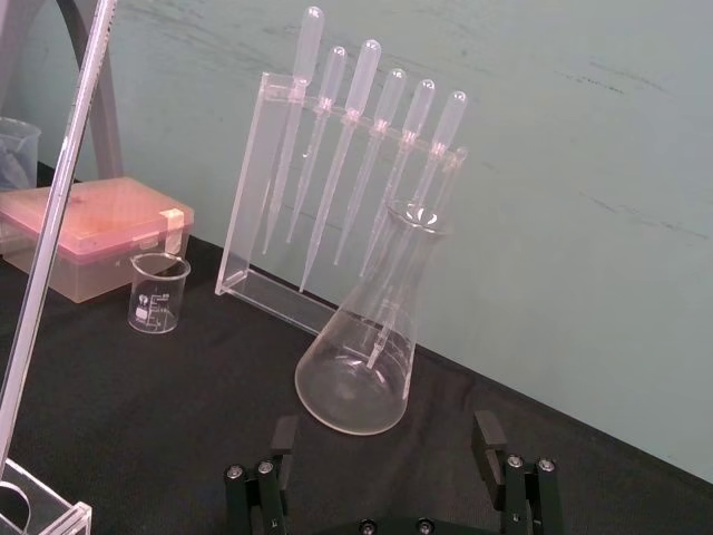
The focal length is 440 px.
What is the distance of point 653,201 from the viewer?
0.544 meters

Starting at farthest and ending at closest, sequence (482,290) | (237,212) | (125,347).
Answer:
1. (482,290)
2. (237,212)
3. (125,347)

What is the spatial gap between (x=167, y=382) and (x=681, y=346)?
634 mm

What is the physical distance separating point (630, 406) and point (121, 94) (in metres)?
0.955

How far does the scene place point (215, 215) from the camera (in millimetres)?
766

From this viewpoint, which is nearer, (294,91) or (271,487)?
(271,487)

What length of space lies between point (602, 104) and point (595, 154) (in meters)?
0.059

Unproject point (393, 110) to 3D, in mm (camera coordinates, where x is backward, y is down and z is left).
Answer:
(-321, -120, -24)

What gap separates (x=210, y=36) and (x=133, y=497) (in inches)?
26.16

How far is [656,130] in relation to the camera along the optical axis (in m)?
0.521

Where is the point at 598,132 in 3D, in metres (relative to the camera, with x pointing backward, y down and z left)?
(-0.540, -0.177, -0.295)

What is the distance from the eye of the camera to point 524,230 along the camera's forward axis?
23.81 inches

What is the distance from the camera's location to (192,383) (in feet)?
0.965

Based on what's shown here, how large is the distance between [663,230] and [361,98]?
451mm

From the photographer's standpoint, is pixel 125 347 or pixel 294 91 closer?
pixel 125 347

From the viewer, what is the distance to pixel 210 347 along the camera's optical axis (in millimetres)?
329

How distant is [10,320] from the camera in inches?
11.52

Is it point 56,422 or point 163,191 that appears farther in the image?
point 163,191

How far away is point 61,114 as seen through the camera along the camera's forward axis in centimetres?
80.4

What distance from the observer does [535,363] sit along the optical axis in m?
0.661

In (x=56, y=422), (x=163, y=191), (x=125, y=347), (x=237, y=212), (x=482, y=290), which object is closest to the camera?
(x=56, y=422)

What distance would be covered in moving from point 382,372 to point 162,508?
0.152 metres

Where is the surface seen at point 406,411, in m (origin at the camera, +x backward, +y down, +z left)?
(-0.339, 0.106, -0.035)
